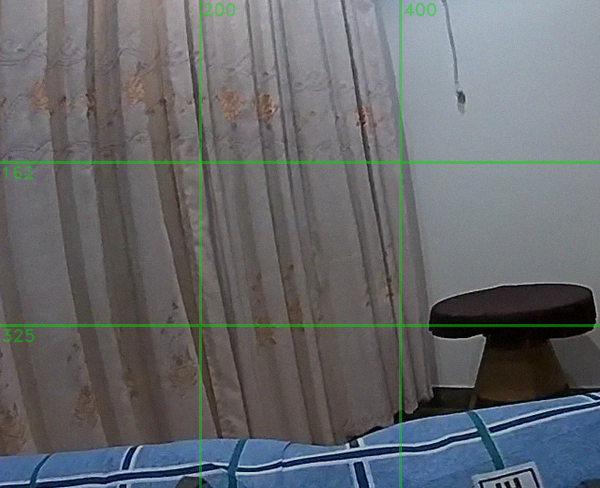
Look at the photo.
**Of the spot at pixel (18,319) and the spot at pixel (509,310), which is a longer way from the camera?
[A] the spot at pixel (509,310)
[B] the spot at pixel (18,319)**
[A]

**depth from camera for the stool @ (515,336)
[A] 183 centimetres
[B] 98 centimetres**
[A]

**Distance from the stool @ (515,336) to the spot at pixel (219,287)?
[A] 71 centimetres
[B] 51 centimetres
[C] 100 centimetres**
[C]

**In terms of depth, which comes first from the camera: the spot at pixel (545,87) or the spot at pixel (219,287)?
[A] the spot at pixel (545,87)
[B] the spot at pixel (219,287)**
[B]

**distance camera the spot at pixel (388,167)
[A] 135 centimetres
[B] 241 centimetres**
[B]

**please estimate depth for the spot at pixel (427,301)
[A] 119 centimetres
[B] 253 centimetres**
[B]

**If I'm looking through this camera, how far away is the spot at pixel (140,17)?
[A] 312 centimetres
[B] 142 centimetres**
[B]

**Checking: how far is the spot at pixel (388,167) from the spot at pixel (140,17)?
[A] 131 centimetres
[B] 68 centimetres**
[A]

